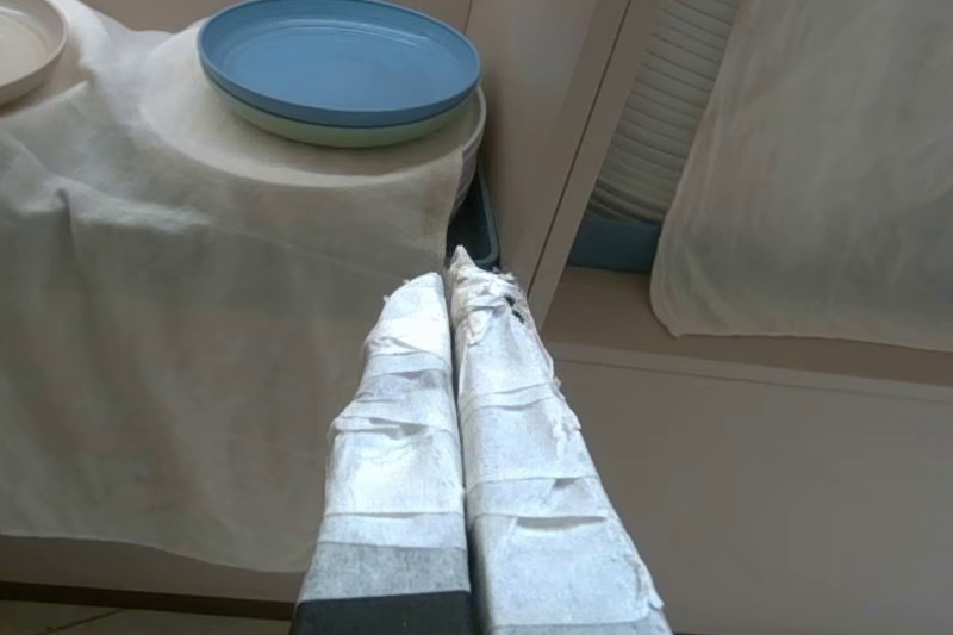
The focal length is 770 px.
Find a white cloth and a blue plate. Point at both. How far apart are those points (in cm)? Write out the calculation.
White cloth: at (909, 210), depth ≈ 53.8 cm
Blue plate: at (326, 58), depth ≈ 56.6 cm
Difference in the image plane ≈ 42.8 cm
Depth difference = 56.6 − 53.8 = 2.8 cm
Straight-line distance = √(difference in the image plane² + depth difference²) = √(42.8² + 2.8²) = 42.9 cm
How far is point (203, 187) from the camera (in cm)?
46.3
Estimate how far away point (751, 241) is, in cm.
53.6
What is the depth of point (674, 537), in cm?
63.6
